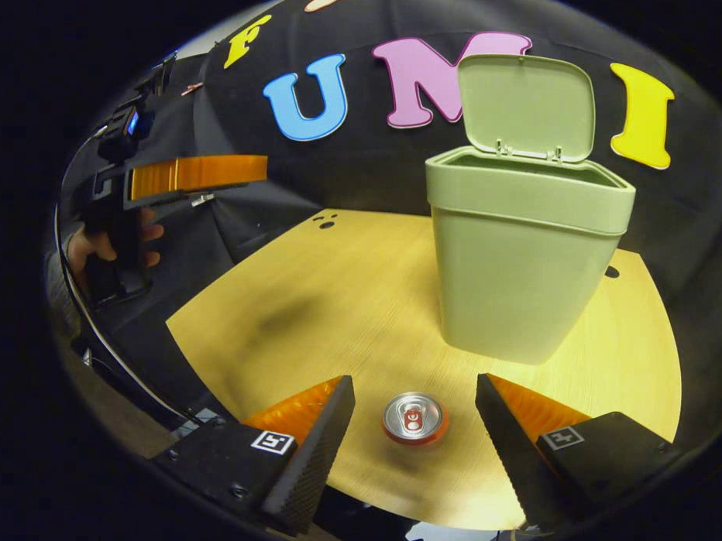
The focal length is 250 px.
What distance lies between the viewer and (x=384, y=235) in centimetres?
65.7

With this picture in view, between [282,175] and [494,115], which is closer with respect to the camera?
[494,115]

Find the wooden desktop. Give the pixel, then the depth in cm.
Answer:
[348,299], 46.3 cm

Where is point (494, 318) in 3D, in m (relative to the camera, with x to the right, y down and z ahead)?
(0.149, 0.062, 0.246)

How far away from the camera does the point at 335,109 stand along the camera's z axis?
52.6 centimetres

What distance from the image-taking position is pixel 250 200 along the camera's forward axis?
933 millimetres

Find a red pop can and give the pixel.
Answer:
(414,418)

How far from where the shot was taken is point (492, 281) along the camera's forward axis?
0.221 metres

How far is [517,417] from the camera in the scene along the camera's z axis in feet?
0.246

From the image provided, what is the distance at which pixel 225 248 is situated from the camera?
97.7cm

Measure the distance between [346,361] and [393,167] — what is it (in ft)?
1.805

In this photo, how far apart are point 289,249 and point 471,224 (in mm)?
596

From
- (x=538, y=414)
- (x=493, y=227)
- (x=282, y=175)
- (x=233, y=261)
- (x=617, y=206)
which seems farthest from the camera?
(x=233, y=261)

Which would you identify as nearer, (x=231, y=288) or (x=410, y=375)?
(x=410, y=375)

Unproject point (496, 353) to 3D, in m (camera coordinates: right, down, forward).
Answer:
(0.173, 0.125, 0.275)

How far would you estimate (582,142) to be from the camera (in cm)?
19.0

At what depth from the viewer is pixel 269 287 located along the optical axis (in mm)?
559

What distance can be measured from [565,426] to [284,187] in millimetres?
1029

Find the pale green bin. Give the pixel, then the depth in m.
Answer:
(523, 261), 0.186 m

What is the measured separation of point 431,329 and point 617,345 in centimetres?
31.6
